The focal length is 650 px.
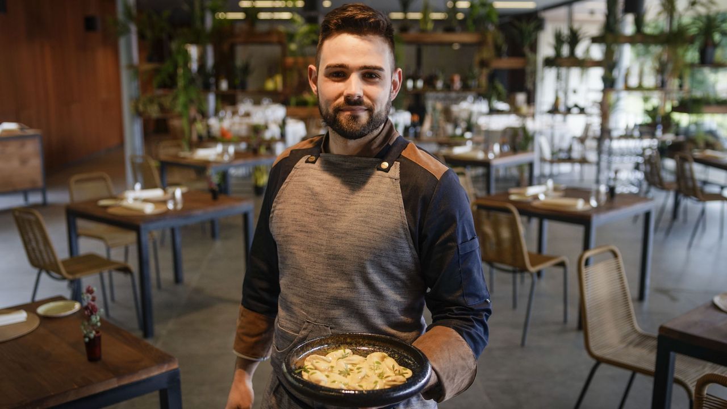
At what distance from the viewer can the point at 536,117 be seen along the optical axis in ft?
37.0

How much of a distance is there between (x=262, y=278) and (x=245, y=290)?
0.07 meters

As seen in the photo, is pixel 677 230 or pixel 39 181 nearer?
pixel 677 230

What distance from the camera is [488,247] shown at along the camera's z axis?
4074mm

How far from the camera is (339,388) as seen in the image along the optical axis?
118cm

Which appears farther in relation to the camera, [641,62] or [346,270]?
[641,62]

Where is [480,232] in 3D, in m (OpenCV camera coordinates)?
(0.73, 0.18, 4.11)

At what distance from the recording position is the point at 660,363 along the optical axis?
229 centimetres

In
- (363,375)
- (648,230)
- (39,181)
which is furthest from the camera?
(39,181)

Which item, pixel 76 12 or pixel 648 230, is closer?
pixel 648 230

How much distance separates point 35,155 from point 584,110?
7503 mm

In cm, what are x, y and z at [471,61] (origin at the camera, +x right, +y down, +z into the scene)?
(286, -379, 1727)

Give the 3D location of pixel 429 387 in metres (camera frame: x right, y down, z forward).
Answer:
(0.13, 0.37, 1.32)

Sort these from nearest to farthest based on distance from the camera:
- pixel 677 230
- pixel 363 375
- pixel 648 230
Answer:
1. pixel 363 375
2. pixel 648 230
3. pixel 677 230

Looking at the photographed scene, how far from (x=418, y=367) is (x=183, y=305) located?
359 centimetres

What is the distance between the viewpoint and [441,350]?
134 centimetres

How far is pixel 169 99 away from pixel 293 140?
181 cm

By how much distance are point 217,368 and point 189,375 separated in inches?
6.0

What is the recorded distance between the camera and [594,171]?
11.2 meters

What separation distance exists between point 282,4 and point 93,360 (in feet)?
41.9

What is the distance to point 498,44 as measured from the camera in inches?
356

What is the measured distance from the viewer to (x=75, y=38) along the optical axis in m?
12.3

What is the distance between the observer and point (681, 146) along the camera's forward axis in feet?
28.5
